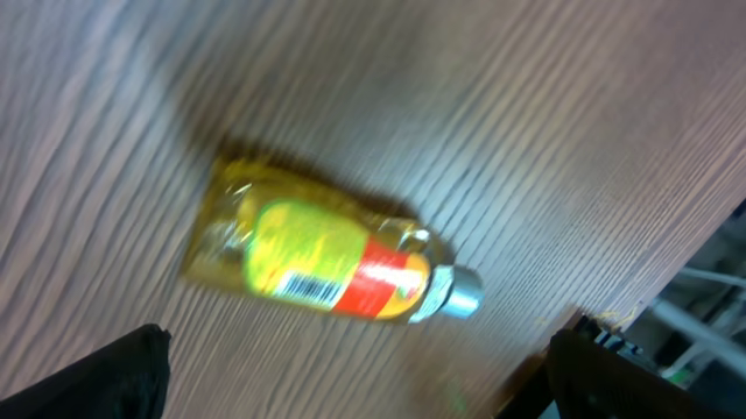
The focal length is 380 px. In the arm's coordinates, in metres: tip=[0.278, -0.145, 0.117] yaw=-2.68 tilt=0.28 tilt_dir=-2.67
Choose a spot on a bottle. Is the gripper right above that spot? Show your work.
Bottle: pixel (291, 246)
Going straight down, the gripper lands at: (315, 201)
Offset right in the picture ≈ -0.014 m
Offset up in the picture ≈ -0.014 m
Picture right, in the arm's axes = (cos(yaw), sin(yaw)) = (cos(-2.68), sin(-2.68)) = (-0.895, -0.445)
Picture up, in the arm's axes = (-sin(yaw), cos(yaw)) = (0.445, -0.895)
Move = offset right × picture right + offset up × picture up = -0.014 × (-0.895, -0.445) + (-0.014) × (0.445, -0.895) = (0.006, 0.019) m
Goal = tip + move = (0.278, -0.145) + (0.006, 0.019) = (0.284, -0.126) m
Length of the move = √(0.006² + 0.019²) = 0.01992 m
Lined up (within 0.02 m)? 0.01992 < 0.02, so yes
